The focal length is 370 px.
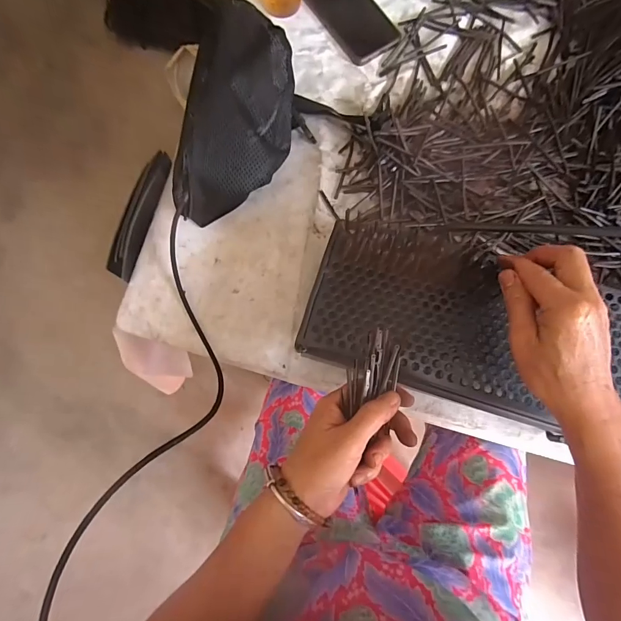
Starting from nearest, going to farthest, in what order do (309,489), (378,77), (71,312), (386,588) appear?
(309,489) → (386,588) → (378,77) → (71,312)

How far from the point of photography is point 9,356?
45.31 inches

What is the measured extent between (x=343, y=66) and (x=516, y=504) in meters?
0.62

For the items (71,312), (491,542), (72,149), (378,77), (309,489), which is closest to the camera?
(309,489)

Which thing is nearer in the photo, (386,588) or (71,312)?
(386,588)

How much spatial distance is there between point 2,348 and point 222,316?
112.4cm

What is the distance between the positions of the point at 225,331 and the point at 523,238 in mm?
377

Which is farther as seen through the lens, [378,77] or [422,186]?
[378,77]

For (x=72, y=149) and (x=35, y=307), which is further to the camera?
(x=72, y=149)

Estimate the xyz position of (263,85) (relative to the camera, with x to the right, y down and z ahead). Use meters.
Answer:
(-0.054, -0.259, 0.439)

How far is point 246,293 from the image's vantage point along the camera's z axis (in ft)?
1.47

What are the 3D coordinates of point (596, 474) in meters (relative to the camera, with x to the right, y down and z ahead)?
(0.204, 0.118, 0.260)

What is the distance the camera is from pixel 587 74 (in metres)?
0.48

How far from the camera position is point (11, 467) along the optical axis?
1.02 m

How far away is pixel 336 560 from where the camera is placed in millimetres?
335

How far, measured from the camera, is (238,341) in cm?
43.3

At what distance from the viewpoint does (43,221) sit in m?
1.10

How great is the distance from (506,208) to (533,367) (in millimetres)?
269

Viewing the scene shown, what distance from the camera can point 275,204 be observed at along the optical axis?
0.47 m

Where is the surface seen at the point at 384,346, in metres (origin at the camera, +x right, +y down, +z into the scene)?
(0.063, 0.031, 0.319)

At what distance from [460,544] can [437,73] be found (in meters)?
0.60

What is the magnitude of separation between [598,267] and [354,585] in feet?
1.43

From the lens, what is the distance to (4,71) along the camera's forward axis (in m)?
1.38
